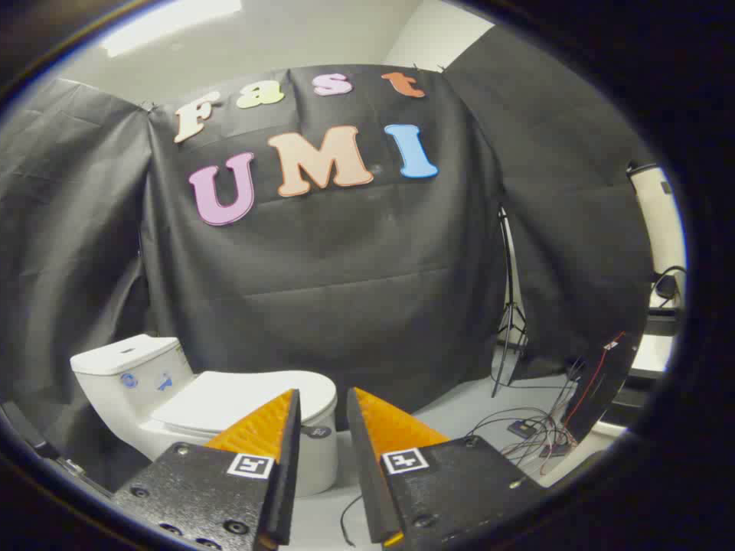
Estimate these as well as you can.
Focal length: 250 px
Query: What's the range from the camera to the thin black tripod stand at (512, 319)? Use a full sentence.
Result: The estimated depth of the thin black tripod stand at (512, 319) from the camera is 1005 mm.
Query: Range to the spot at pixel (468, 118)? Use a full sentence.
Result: The range from the camera to the spot at pixel (468, 118) is 862 mm.
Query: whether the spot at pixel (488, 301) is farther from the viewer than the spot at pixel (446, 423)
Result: Yes
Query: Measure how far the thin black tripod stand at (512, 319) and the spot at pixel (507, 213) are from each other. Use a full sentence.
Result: The 3D distance between the thin black tripod stand at (512, 319) and the spot at pixel (507, 213) comes to 544 mm.
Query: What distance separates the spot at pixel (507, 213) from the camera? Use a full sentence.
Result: The depth at the spot at pixel (507, 213) is 905 mm.
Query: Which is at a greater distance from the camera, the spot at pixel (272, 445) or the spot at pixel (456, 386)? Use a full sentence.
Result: Comparing how far the spot at pixel (272, 445) and the spot at pixel (456, 386) are from the camera, the farther is the spot at pixel (456, 386).
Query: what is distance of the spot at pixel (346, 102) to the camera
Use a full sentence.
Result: Seen from the camera, the spot at pixel (346, 102) lies at a depth of 829 mm.
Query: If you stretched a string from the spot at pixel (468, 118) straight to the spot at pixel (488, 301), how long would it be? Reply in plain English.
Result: Straight-line distance, the spot at pixel (468, 118) to the spot at pixel (488, 301): 976 mm.
